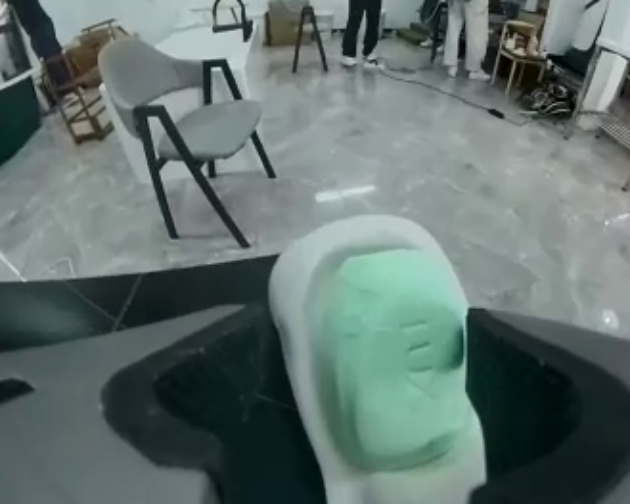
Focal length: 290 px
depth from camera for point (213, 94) That's 1.18 m.
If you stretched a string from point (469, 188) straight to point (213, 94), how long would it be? Roughly 1.38 m in a straight line.
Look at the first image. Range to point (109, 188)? I'd say 1.52 m.
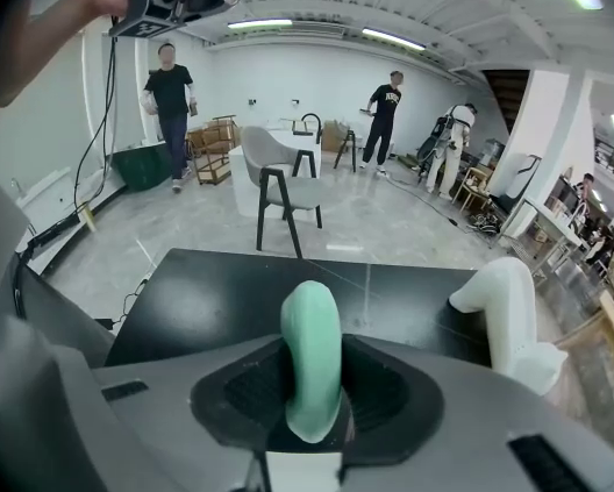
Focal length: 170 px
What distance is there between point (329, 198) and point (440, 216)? Roughly 1.53 m in a straight line.
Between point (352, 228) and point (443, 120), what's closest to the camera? The closer one is point (352, 228).
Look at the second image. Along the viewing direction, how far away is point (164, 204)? I'd say 1.73 m.
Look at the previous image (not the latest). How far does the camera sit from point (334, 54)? About 2.98 m.
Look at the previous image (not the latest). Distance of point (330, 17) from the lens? About 3.26 m from the camera.
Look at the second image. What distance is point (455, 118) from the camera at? Close to 1.69 m.
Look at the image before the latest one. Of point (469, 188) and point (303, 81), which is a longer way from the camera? Farther: point (303, 81)
